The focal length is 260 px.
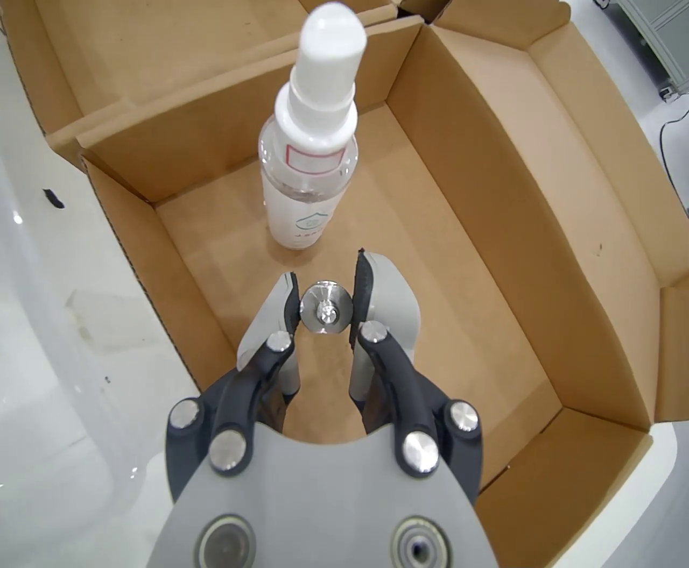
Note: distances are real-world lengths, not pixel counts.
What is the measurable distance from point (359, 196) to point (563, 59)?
28.7cm

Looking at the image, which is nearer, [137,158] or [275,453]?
[275,453]

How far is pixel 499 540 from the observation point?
151mm

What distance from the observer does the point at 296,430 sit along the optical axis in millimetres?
171

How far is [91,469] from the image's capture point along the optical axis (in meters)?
0.15

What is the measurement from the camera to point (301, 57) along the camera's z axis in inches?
2.28

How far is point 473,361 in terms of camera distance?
200mm

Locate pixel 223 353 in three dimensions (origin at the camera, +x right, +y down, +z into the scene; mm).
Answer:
(-66, 47, 150)

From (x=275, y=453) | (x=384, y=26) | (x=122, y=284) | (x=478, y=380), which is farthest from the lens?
(x=478, y=380)

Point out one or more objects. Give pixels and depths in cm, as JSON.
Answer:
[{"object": "upright spray bottle", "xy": [313, 161], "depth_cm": 8.5}]

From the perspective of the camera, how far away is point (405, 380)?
0.241ft

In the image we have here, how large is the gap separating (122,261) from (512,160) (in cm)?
26.4

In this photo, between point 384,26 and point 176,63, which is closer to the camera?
point 384,26

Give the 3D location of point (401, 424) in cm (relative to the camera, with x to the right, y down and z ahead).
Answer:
(1.6, 3.7, 6.2)

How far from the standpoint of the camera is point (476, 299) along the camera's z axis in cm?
20.7

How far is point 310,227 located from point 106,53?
22.3 cm

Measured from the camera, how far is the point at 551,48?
0.804ft

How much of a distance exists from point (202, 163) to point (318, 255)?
97 millimetres
